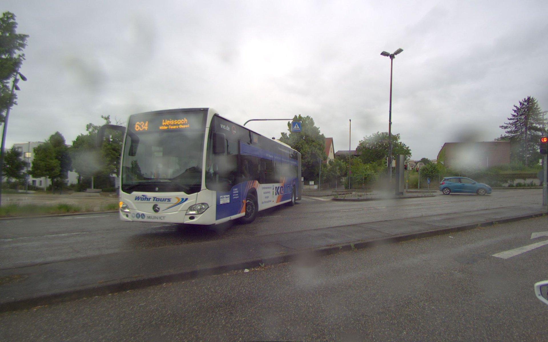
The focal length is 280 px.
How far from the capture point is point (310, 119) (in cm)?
4332

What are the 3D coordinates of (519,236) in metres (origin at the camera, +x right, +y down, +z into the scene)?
(5.87, 1.47, 6.78)

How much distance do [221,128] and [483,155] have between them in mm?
81131

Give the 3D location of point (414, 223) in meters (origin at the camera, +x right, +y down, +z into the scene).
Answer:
(3.76, 1.31, 7.65)

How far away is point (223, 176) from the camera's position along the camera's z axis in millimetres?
6579

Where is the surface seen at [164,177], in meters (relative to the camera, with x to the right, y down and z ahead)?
(-2.71, 0.11, 6.81)

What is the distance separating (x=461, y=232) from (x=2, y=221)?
1294 cm

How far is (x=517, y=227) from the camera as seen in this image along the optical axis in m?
8.01

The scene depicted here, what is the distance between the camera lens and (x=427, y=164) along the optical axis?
39.9 metres

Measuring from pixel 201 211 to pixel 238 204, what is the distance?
50.2 inches

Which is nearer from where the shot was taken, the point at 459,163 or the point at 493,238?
the point at 493,238

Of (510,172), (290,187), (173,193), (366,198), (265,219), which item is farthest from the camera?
(510,172)

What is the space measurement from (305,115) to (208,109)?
127 feet

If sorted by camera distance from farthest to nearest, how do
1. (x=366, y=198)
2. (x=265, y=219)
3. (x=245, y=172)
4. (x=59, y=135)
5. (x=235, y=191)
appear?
(x=59, y=135)
(x=366, y=198)
(x=265, y=219)
(x=245, y=172)
(x=235, y=191)

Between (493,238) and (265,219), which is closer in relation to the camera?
(493,238)

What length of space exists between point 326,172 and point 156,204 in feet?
144

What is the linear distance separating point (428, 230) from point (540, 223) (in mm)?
4651

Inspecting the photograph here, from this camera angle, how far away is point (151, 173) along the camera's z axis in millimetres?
6861

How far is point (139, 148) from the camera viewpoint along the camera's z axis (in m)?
6.98

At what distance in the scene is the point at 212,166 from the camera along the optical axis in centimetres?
638

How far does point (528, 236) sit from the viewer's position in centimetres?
680

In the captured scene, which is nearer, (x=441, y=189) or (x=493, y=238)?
(x=493, y=238)

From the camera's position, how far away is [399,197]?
18.0 m
